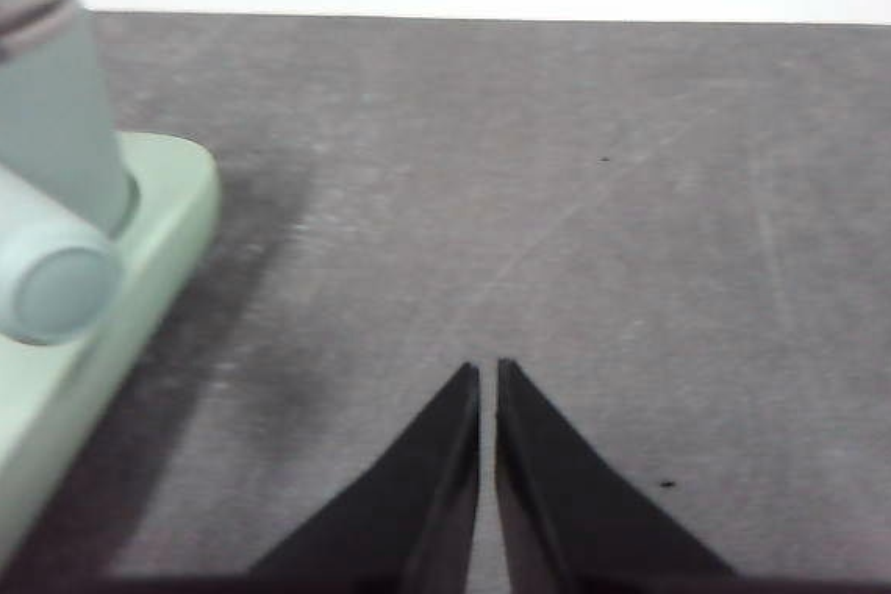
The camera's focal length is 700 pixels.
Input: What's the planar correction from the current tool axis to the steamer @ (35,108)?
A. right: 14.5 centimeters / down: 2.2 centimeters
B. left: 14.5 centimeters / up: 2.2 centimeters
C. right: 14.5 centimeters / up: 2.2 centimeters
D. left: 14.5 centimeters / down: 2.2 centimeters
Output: B
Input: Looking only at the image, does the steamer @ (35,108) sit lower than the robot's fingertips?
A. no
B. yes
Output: A
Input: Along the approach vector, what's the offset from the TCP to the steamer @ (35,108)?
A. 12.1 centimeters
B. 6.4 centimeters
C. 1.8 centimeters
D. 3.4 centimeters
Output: A
